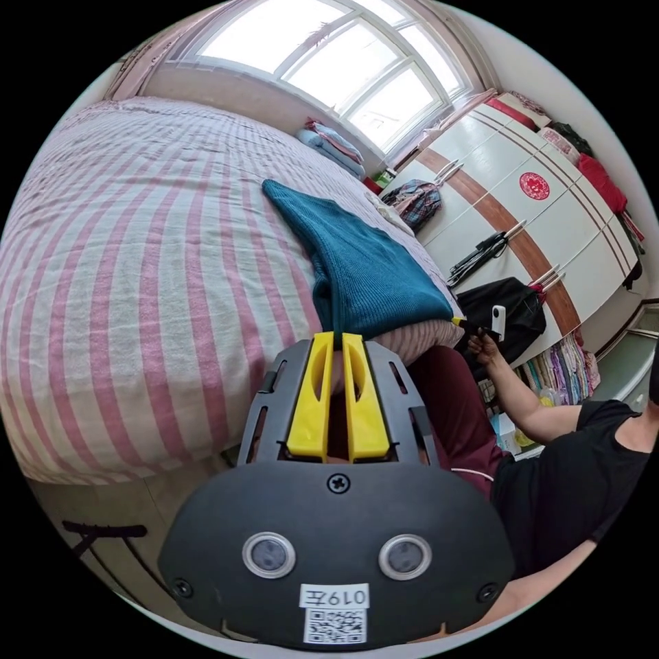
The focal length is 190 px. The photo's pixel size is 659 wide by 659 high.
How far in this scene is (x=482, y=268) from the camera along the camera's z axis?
5.775 feet

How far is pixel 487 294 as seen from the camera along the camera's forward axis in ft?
5.310

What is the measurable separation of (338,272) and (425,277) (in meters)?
0.620

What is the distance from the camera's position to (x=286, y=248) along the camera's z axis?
0.287m

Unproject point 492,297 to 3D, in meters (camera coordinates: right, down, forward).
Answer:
(1.688, -0.372, 1.600)

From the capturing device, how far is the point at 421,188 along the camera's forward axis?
196.1 cm

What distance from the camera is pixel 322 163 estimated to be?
114.1 cm

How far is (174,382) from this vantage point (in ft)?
0.398

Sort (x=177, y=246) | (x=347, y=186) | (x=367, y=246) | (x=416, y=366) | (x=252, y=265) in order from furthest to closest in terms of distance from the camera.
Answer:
(x=347, y=186) > (x=416, y=366) > (x=367, y=246) > (x=252, y=265) > (x=177, y=246)

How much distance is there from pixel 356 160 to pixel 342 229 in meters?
2.130

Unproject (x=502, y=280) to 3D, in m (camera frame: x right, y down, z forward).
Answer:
(1.808, -0.556, 1.525)

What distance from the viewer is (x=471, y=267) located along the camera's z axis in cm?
181.8

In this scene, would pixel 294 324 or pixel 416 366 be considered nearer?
pixel 294 324

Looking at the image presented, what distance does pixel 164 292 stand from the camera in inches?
5.38

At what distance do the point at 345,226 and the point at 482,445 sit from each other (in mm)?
780

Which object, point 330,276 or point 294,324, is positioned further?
point 330,276

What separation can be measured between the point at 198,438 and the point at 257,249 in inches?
9.55

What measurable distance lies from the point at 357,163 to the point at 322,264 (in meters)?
2.387

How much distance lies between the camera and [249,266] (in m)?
0.226

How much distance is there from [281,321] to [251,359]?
6.0cm

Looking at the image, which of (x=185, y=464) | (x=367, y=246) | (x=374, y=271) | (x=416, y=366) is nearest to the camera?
(x=185, y=464)

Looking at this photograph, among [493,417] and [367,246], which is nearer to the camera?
[367,246]

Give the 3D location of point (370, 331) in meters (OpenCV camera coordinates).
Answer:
(0.057, -0.003, 0.284)
